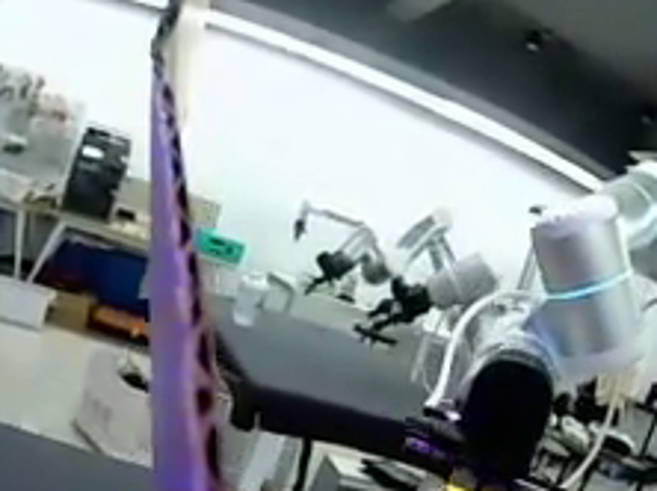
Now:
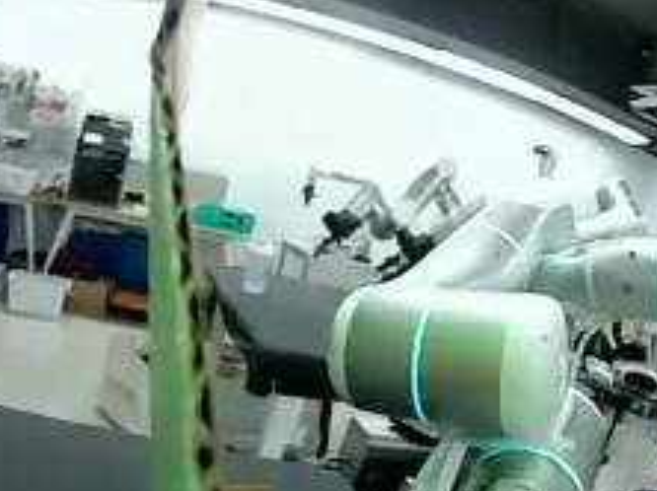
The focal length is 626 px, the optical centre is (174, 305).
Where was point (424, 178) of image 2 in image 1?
[419, 228]
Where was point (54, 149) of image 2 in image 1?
[51, 158]
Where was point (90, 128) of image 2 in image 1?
[89, 141]
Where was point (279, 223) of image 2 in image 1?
[268, 256]
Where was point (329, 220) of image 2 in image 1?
[323, 260]
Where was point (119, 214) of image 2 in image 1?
[110, 230]
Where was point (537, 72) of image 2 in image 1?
[538, 130]
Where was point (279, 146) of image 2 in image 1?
[275, 178]
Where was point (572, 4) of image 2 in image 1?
[579, 65]
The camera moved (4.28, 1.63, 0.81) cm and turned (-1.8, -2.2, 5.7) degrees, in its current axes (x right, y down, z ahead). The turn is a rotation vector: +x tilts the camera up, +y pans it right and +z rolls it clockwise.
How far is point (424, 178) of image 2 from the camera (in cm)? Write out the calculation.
In image 1: (419, 228)
Lens distortion: too large to triangulate
Depth by eye ≈ 220.4 cm
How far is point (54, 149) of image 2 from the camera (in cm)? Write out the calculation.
In image 1: (51, 158)
Lens distortion: small
With the camera's turn undone = (51, 158) rotated by (1.8, 2.2, -5.7) degrees = (60, 150)
Parallax in x = 60 - 54 = 6 px, too small to triangulate
Depth by eye ≈ 480.6 cm
